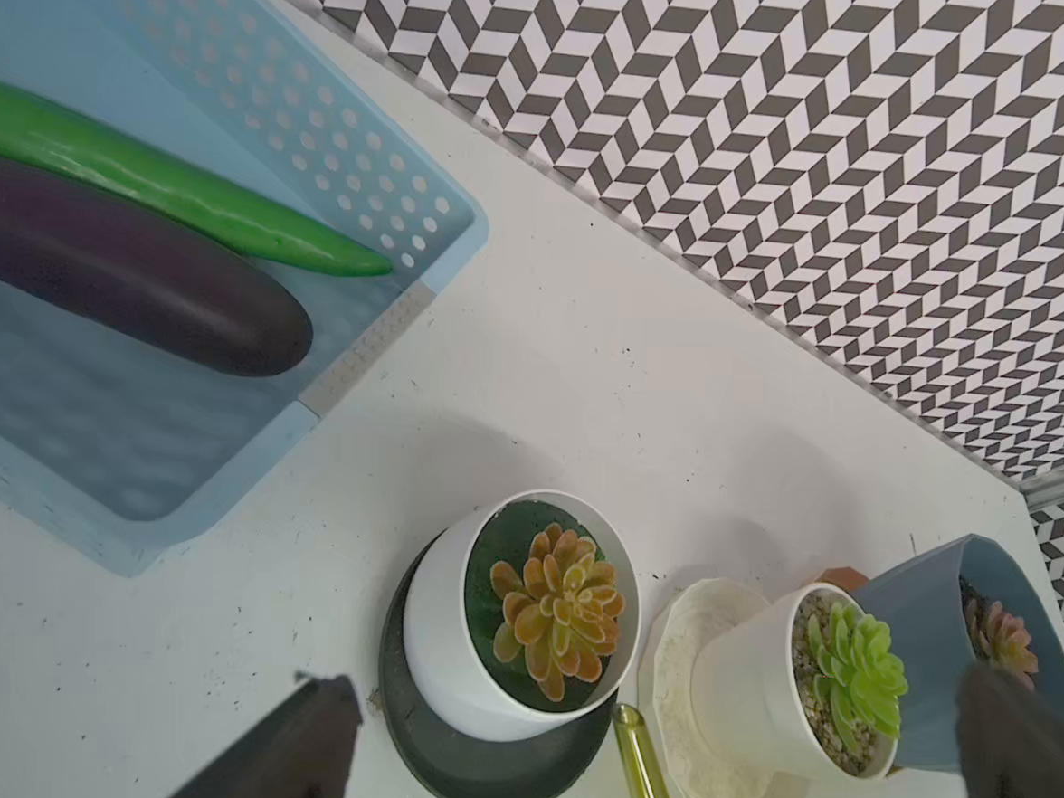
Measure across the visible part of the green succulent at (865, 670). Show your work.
Physical size ≈ 4.9 cm
Edge pixels: (816, 676), (903, 667)
Size in the image = √((903 - 816)² + (676 - 667)²) = 87 px
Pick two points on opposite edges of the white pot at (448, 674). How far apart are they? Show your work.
Physical size ≈ 11.1 cm
Edge pixels: (408, 663), (633, 570)
Size in the image = √((633 - 408)² + (663 - 570)²) = 243 px
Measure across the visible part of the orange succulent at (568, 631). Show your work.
Physical size ≈ 5.5 cm
Edge pixels: (522, 567), (599, 674)
Size in the image = √((599 - 522)² + (674 - 567)²) = 132 px
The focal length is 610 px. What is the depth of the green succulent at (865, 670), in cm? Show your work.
Distance from the camera = focal length · physical size / size in the image = 610 · 4.9 / 87 = 34.4 cm
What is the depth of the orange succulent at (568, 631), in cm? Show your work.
Distance from the camera = focal length · physical size / size in the image = 610 · 5.5 / 132 = 25.4 cm
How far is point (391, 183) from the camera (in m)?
0.341
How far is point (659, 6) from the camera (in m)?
0.437
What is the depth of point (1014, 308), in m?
0.649
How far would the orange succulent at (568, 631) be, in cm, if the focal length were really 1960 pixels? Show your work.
Distance from the camera = focal length · physical size / size in the image = 1960 · 5.5 / 132 = 81.7 cm
